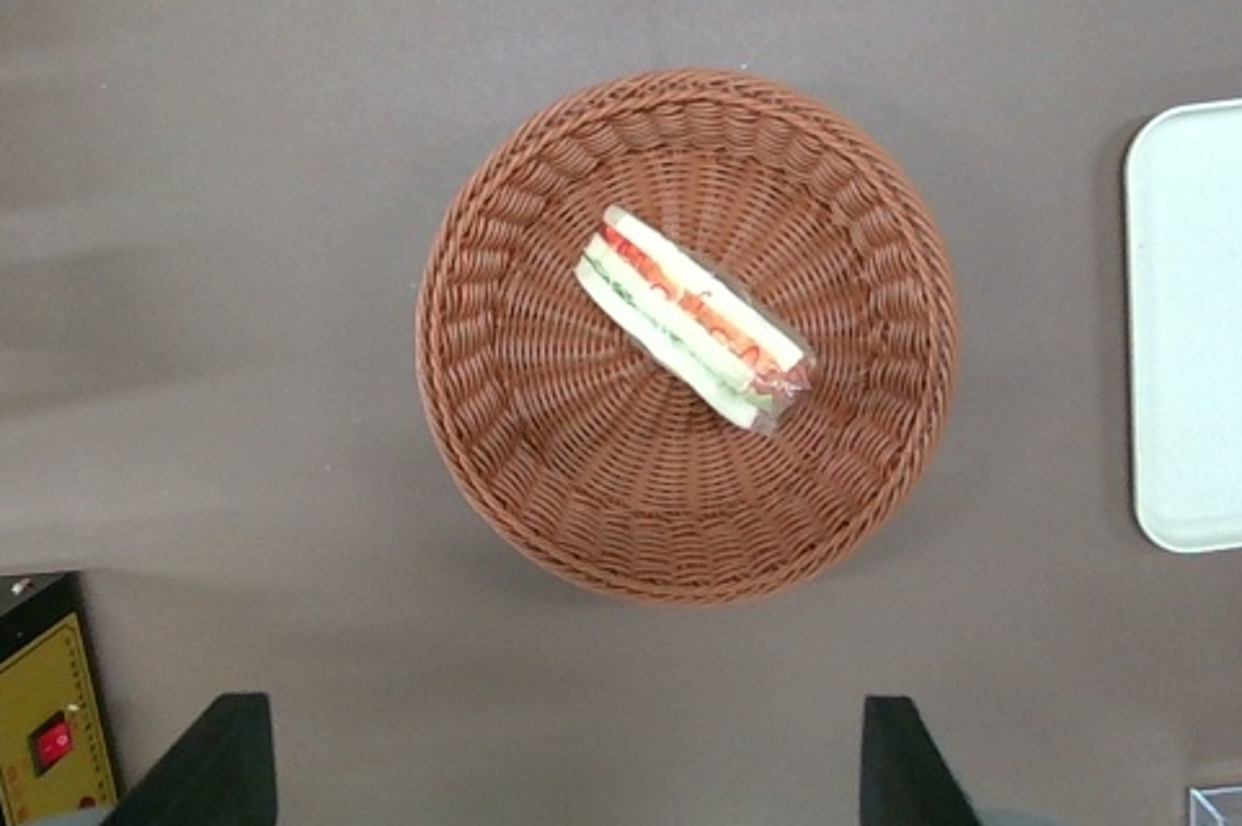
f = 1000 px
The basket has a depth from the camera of 58.8 centimeters.
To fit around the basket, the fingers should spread 29.0 centimeters.
